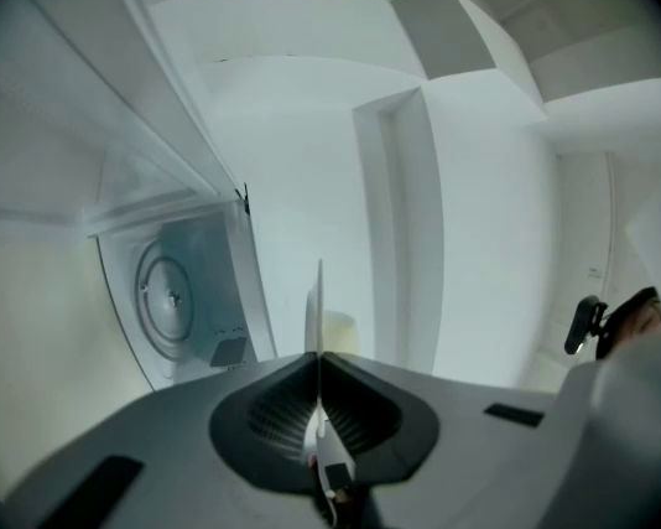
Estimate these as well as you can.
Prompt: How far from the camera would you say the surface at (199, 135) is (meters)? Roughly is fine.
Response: 0.08

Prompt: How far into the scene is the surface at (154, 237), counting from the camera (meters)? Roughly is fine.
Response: 0.25

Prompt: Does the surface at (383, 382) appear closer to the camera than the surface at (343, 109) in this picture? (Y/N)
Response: Y

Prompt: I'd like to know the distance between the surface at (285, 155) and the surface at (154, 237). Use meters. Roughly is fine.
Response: 0.38

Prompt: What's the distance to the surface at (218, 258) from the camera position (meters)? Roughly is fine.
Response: 0.40

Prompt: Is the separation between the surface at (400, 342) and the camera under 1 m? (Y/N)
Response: Y

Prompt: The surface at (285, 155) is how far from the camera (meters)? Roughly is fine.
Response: 0.46

